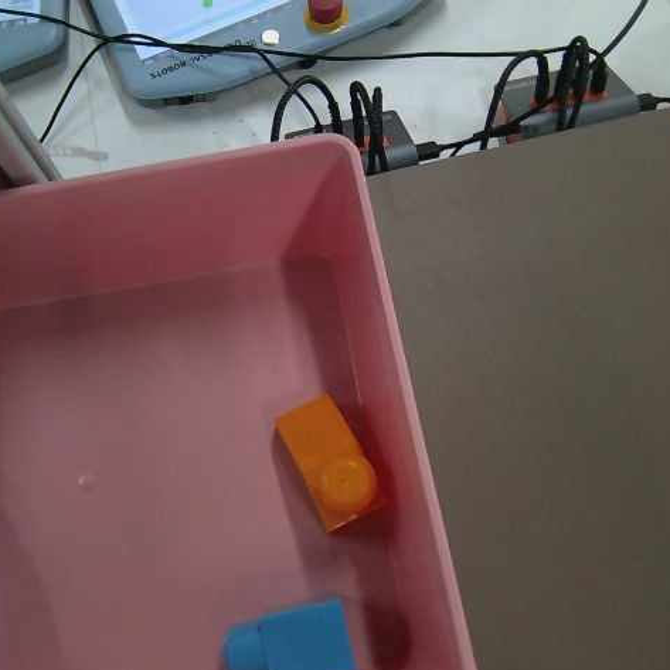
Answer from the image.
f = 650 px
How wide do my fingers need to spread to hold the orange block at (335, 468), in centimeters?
3.0

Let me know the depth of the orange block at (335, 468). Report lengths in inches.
11.4

